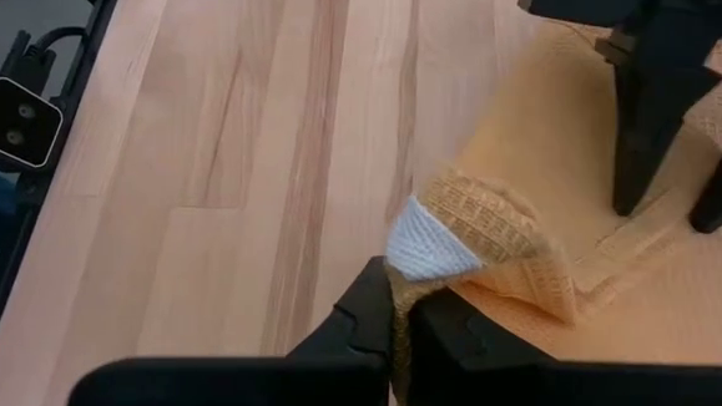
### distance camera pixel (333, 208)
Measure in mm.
219 mm

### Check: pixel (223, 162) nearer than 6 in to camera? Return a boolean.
false

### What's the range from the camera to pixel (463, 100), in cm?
22.9 cm

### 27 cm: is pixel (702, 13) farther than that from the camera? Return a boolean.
false

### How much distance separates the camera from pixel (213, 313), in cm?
21.0 cm

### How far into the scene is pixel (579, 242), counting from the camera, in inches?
7.4 in

